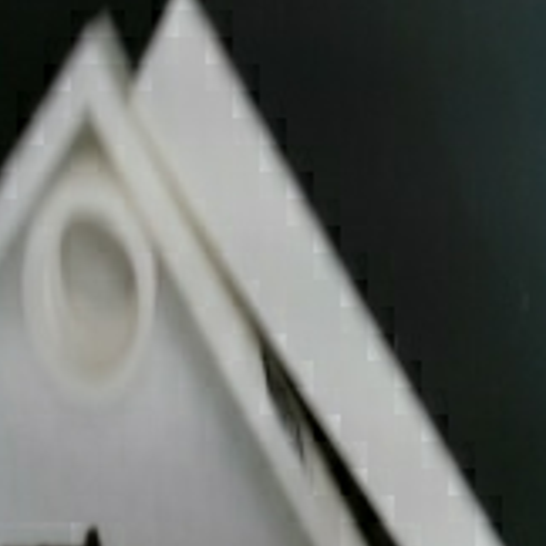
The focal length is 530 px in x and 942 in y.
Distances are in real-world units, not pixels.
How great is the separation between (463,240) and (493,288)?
16mm

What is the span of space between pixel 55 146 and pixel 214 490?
8.8cm

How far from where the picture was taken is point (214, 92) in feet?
0.454

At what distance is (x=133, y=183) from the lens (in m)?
0.138

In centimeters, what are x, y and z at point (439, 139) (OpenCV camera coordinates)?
(5.6, -2.5, 17.8)

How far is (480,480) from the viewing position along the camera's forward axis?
20.4 cm

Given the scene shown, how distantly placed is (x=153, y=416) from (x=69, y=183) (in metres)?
0.061

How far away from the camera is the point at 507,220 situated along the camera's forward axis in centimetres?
18.6

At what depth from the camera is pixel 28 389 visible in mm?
175

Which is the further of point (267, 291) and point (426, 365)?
point (426, 365)

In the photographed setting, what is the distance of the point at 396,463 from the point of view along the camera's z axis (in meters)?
0.165

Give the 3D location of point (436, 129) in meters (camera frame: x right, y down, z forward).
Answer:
(0.055, -0.027, 0.177)

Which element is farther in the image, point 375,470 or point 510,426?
point 510,426

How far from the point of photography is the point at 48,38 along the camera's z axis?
15.8cm

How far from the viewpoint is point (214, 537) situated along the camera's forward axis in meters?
0.193

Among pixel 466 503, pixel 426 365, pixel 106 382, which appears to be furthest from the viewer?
pixel 426 365

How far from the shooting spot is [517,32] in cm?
17.4

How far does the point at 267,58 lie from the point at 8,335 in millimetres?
95

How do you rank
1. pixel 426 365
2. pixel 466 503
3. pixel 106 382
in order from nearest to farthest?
pixel 106 382 → pixel 466 503 → pixel 426 365

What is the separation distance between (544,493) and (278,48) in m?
0.145

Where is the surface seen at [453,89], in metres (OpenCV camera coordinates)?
(0.059, -0.034, 0.175)

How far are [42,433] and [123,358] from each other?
1.86 inches
